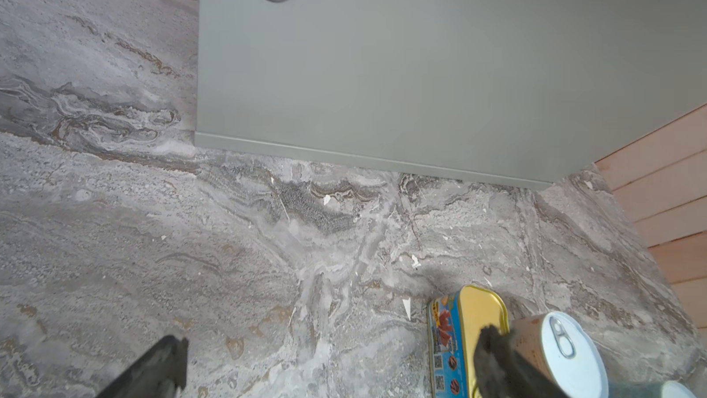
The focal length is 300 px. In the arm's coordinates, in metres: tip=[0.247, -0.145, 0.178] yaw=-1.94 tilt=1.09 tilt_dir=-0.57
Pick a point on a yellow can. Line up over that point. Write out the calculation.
Yellow can: pixel (472, 308)
Going straight down, the gripper lands at: (245, 374)
Offset right in the picture ~ 0.187 m
Offset up in the picture ~ 0.046 m
Picture right, in the arm's axes = (cos(yaw), sin(yaw)) = (cos(-1.94), sin(-1.94)) = (-0.361, -0.933)
Picture up, in the arm's axes = (-sin(yaw), cos(yaw)) = (0.933, -0.361)
Move = offset right * picture right + offset up * picture up = 0.187 * (-0.361, -0.933) + 0.046 * (0.933, -0.361) = (-0.025, -0.191) m
Goal = tip + move = (0.247, -0.145) + (-0.025, -0.191) = (0.222, -0.336) m
Distance to move = sqrt((-0.025)**2 + (-0.191)**2) = 0.193 m
Lined up to begin with (within 0.02 m)? 0.193 >= 0.02, so no
